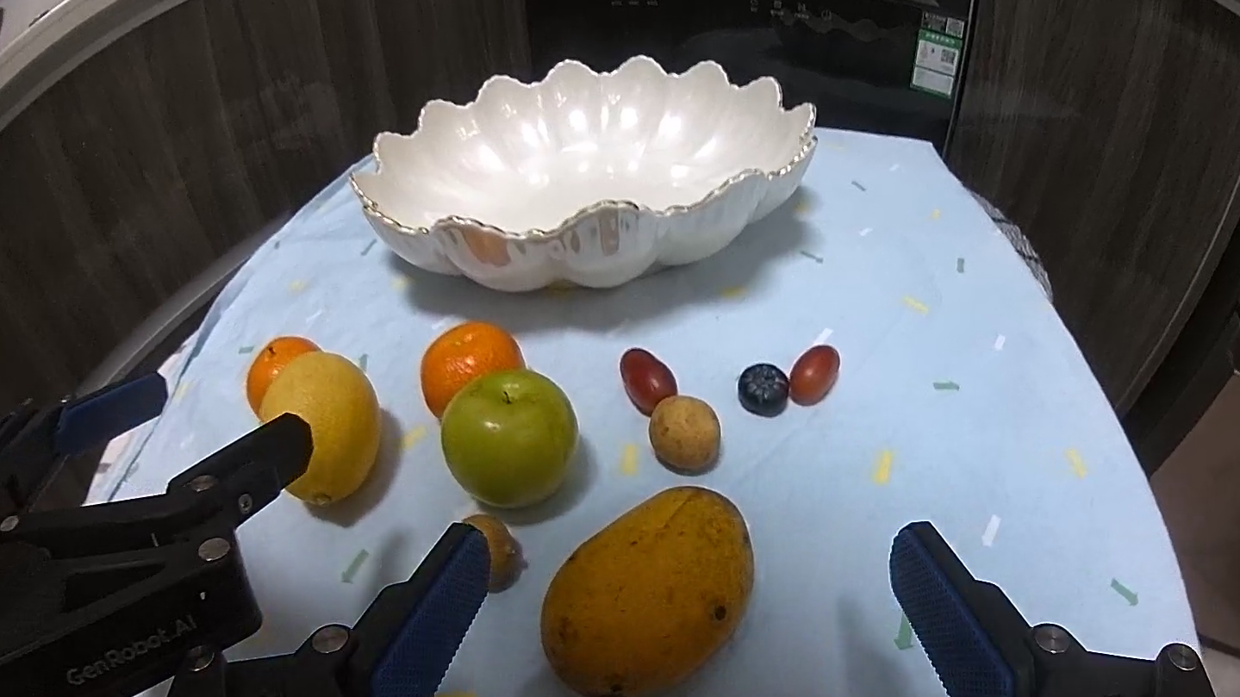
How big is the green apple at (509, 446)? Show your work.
Physical span ~ 4.5 cm
Opposite edges: (509, 370), (509, 507)
Span in the image = 507 - 370 = 137 px
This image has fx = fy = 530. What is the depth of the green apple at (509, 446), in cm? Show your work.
Depth = focal length * physical span / span in the image = 530 * 4.5 / 137 = 17.4 cm
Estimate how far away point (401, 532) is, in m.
0.170
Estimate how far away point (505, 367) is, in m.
0.198
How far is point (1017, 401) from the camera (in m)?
0.211
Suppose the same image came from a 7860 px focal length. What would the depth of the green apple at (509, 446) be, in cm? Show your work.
Depth = focal length * physical span / span in the image = 7860 * 4.5 / 137 = 258.2 cm
